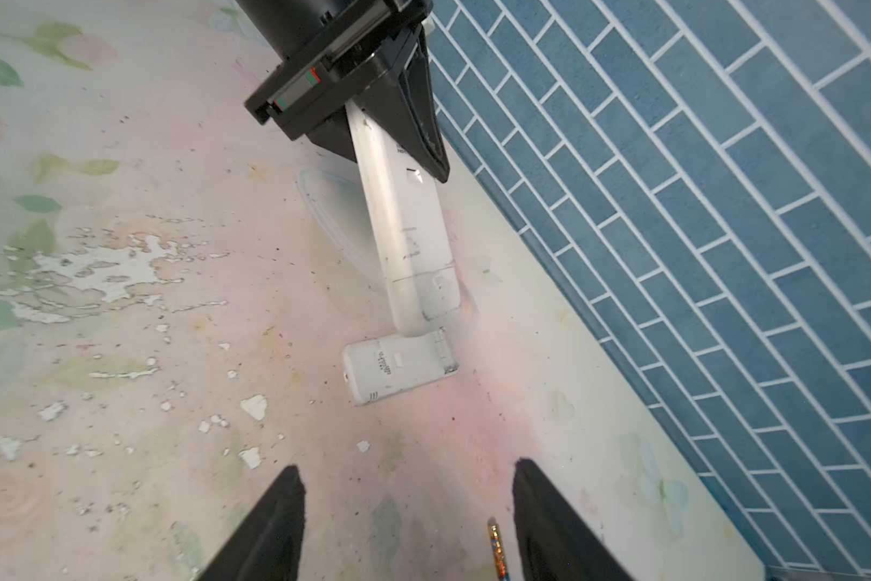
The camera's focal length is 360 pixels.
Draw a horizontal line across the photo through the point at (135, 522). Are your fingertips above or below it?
In the photo, the fingertips are above the point at (135, 522).
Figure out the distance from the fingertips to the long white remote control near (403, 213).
About 12.4 centimeters straight-line.
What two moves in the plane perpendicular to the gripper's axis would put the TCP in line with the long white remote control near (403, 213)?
The gripper should go 0.2 centimeters right and 2.7 centimeters up.
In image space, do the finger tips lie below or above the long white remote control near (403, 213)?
In the camera image, the finger tips are below the long white remote control near (403, 213).
